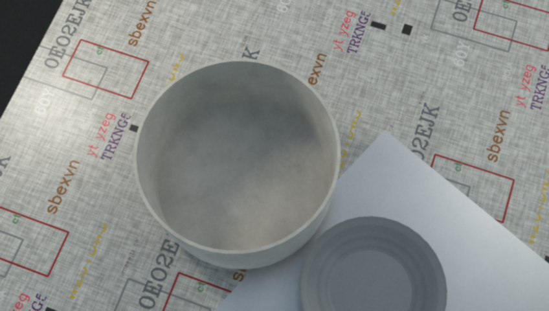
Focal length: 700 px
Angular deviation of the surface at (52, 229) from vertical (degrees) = 90 degrees
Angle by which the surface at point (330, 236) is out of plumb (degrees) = 59 degrees
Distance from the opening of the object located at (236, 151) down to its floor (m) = 0.105 m
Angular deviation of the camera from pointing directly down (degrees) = 20 degrees
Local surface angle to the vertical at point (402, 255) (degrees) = 64 degrees
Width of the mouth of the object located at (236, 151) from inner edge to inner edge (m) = 0.215 m
